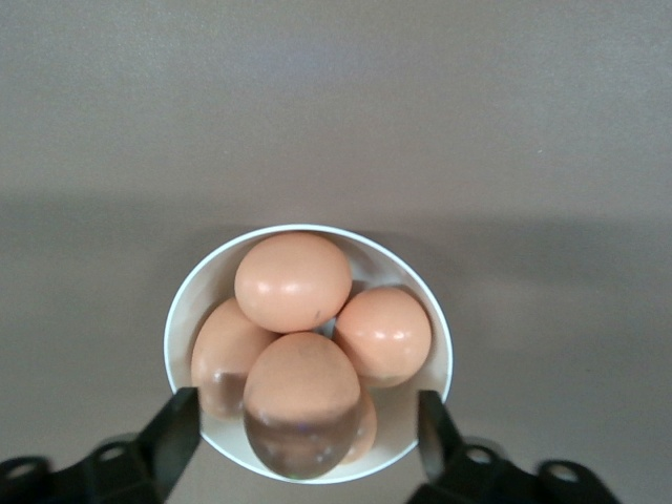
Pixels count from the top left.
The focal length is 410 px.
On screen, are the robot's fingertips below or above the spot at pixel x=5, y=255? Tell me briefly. The robot's fingertips appear below the spot at pixel x=5, y=255 in the photo.
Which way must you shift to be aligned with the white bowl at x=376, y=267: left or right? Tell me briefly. Right!
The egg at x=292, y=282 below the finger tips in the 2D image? No.
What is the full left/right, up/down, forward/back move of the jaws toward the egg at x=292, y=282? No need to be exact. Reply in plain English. 0 inches to the left, 2 inches up and 0 inches back, gripper frame.
